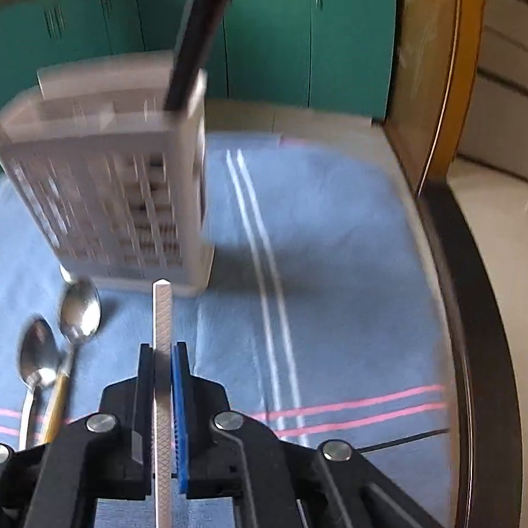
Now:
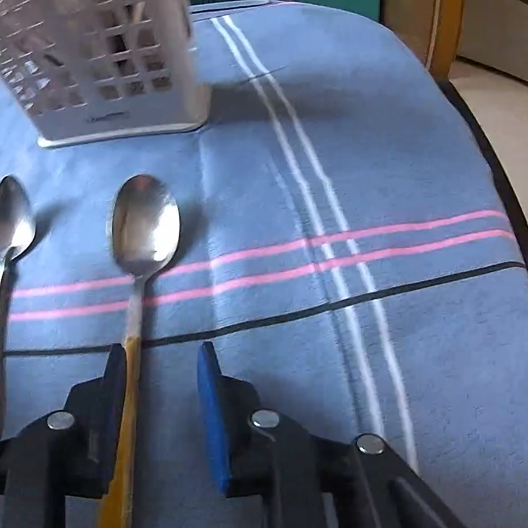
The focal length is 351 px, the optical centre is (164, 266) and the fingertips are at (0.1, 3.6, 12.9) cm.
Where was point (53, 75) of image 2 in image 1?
[83, 232]
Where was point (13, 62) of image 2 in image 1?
[47, 210]
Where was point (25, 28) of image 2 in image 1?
[62, 190]
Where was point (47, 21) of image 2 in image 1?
[83, 192]
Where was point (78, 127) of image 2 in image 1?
[98, 275]
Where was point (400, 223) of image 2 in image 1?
[344, 401]
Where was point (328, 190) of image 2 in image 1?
[292, 371]
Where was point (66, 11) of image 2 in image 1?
[101, 189]
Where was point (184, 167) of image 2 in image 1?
[184, 334]
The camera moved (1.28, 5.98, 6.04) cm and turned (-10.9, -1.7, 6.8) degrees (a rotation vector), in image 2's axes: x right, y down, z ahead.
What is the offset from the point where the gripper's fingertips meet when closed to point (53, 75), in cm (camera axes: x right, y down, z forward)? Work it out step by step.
In image 1: (83, 232)
Lens distortion: too large to triangulate
Depth by eye: about 19.9 cm
Right of the camera: about -7.4 cm
Down from the camera: about -12.7 cm
From the fingertips = (right, down, depth) - fingertips = (-7.4, -12.7, 19.9) - (0.1, 3.6, 12.9) = (-7.5, -16.3, 7.0) cm
Between the fingers? no
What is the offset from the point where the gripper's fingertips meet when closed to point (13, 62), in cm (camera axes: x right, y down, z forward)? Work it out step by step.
In image 1: (47, 210)
Lens distortion: too large to triangulate
Depth by eye: about 18.8 cm
Right of the camera: about -10.1 cm
Down from the camera: about -13.6 cm
From the fingertips = (right, down, depth) - fingertips = (-10.1, -13.6, 18.8) - (0.1, 3.6, 12.9) = (-10.2, -17.2, 5.9) cm
Between the fingers? no
